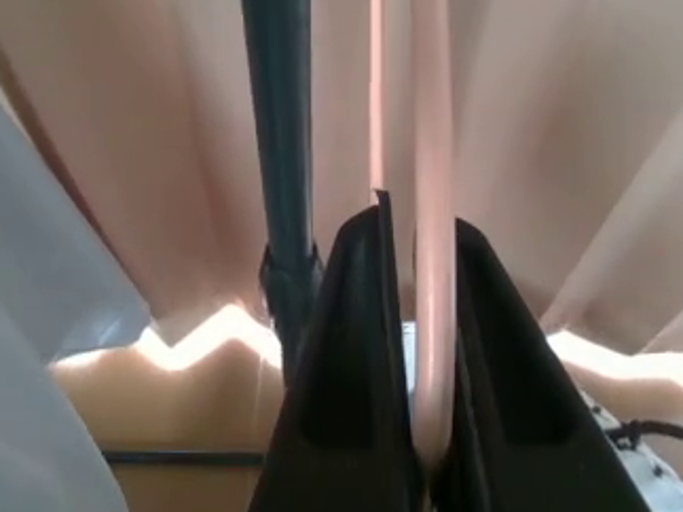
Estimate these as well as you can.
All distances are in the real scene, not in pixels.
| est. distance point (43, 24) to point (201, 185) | 28.0 cm |
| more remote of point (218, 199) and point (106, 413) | point (106, 413) |
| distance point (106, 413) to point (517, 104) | 72.1 cm |
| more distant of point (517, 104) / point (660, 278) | point (660, 278) |
